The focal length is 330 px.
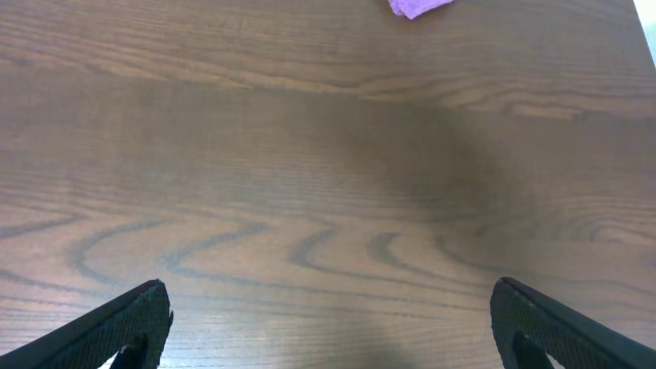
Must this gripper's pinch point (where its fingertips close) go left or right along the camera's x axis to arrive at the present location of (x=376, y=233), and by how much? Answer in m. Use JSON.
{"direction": "right", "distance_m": 0.061}

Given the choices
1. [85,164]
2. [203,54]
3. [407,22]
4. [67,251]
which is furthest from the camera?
[407,22]

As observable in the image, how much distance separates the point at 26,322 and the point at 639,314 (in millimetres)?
683

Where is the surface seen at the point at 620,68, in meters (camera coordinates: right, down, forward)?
(0.467, -0.181, 0.520)

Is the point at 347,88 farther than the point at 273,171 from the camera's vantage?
Yes

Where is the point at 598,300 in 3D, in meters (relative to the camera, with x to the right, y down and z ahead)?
(0.335, 0.145, 0.404)

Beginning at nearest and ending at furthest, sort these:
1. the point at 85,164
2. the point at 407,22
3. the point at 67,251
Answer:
the point at 67,251
the point at 85,164
the point at 407,22

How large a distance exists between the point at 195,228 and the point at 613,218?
1.752ft

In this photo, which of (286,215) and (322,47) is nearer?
(286,215)

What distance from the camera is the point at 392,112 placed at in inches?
17.48

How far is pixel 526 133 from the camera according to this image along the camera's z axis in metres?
0.46

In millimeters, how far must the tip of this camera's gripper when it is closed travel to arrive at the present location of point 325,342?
291

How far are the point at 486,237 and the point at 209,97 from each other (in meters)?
0.39

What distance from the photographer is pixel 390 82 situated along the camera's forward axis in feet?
1.50

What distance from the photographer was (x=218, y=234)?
37.0 centimetres

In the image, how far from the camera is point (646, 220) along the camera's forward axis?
0.45 m

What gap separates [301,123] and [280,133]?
31 millimetres

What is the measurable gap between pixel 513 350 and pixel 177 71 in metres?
0.45

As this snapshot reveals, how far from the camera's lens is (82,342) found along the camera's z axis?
0.207ft

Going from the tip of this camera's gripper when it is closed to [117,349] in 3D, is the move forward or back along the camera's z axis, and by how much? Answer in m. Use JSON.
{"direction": "back", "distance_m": 0.022}

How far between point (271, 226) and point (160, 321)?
289mm

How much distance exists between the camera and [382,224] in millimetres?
397

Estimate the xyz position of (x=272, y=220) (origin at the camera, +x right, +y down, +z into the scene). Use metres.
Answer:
(-0.061, 0.043, 0.382)

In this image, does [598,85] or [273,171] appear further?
[598,85]

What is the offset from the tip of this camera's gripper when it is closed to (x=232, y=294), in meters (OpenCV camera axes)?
(-0.099, 0.084, 0.259)

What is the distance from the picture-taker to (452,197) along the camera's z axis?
0.42 m

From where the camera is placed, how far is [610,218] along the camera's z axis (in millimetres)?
439
